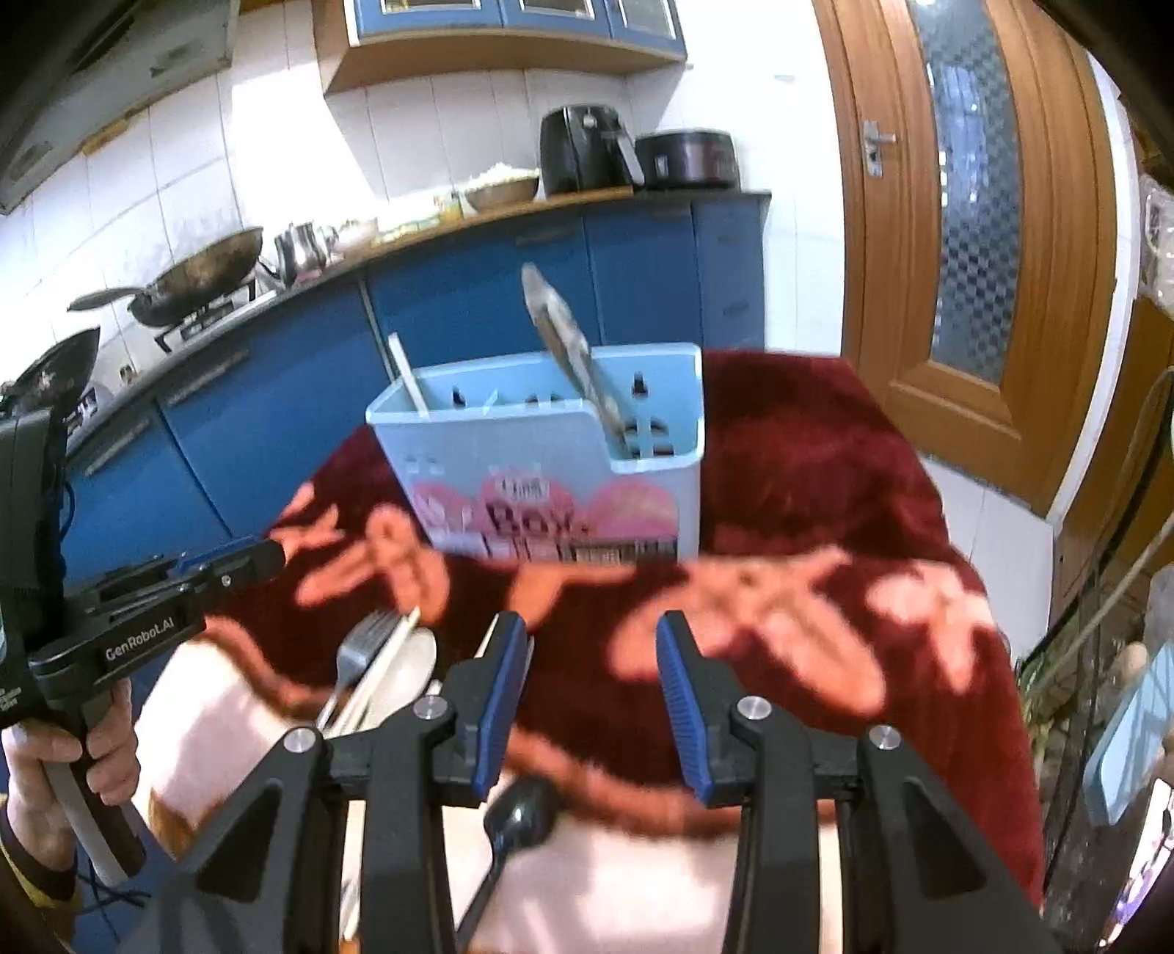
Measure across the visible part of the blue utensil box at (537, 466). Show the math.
Real size ≈ 12.7 cm
Edges: (532, 354), (542, 561)
Size in pixels = √((542 - 532)² + (561 - 354)²) = 207 px
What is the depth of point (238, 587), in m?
0.159
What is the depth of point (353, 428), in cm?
67.9
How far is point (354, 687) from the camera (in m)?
0.214
